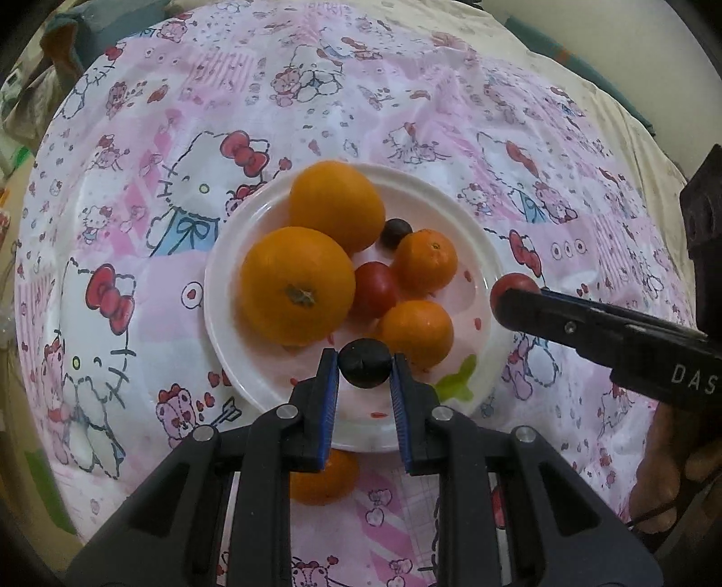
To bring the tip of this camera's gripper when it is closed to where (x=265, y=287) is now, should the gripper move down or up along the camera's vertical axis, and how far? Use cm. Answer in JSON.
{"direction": "up", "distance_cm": 3.6}

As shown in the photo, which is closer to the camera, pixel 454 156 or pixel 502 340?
pixel 502 340

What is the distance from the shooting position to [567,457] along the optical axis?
14.2cm

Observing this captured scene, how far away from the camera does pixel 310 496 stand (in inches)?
4.09

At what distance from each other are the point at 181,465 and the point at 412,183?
8.74 inches

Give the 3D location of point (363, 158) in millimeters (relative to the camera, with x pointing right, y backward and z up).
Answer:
(0, -225, 115)

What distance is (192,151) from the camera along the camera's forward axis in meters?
0.19

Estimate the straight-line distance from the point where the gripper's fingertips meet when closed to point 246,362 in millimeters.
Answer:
60

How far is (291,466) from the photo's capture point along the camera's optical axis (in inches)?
2.57

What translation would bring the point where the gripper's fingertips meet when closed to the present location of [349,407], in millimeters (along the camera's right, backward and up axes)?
(-7, -13, -30)

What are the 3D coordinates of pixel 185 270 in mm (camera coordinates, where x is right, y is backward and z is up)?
(-112, -150, 12)

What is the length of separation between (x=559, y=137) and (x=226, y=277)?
0.57m

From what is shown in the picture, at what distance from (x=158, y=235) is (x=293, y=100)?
0.652 feet

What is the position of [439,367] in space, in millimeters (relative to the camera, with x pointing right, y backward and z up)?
(49, -168, -50)

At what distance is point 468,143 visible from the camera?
271 mm

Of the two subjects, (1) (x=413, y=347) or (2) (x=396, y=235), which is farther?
(2) (x=396, y=235)

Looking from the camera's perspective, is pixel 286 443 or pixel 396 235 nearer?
pixel 286 443

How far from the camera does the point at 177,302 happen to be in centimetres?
14.0

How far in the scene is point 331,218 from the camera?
152 mm

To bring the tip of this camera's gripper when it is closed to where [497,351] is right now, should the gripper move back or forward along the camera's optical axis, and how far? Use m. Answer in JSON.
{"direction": "forward", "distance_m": 0.027}

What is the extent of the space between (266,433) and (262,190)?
6.10 inches

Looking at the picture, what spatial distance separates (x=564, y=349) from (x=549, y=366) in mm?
35

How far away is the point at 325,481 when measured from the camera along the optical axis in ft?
0.35

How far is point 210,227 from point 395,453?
188 millimetres

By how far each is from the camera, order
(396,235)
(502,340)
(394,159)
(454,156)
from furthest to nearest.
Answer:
(454,156) > (394,159) > (396,235) > (502,340)

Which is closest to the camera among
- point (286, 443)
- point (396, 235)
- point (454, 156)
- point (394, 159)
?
point (286, 443)

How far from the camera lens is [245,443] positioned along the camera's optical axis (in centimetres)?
6.8
